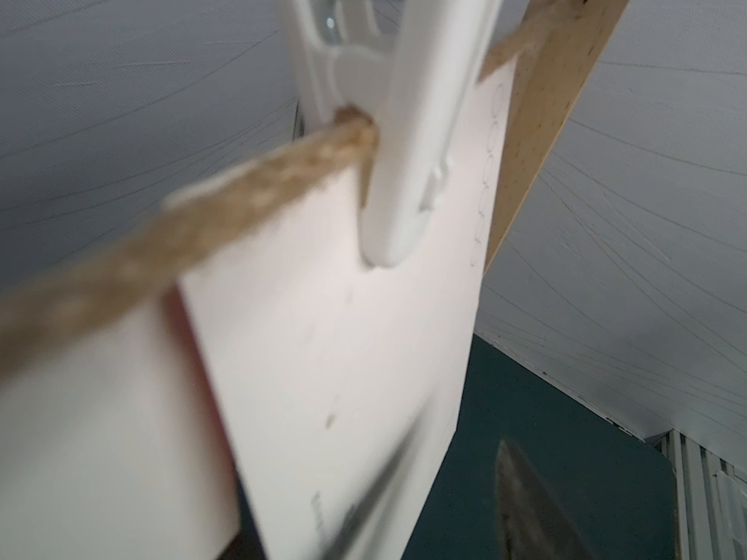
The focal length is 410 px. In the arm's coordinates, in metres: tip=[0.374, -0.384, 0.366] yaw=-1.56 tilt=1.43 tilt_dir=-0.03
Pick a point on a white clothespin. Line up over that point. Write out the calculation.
White clothespin: pixel (435, 106)
Going straight down, the gripper lands at: (393, 495)
Error right in the image ~ -0.019 m (measured parallel to the ground, though from here the point appears right of the landing spot)
Error up in the image ~ 0.004 m
Image right, in the arm's axes = (cos(yaw), sin(yaw)) = (cos(-1.56), sin(-1.56)) = (0.011, -1.000)
Image up, in the arm's axes = (-sin(yaw), cos(yaw)) = (1.000, 0.011)
Move = error right * image right + error up * image up = -0.019 * (0.011, -1.000) + 0.004 * (1.000, 0.011) = (0.004, 0.019) m
Goal = tip + move = (0.374, -0.384) + (0.004, 0.019) = (0.378, -0.365) m
Distance to move = sqrt(0.004**2 + 0.019**2) = 0.019 m
Lined up before the move (within 0.02 m)? 0.019 < 0.02, so yes
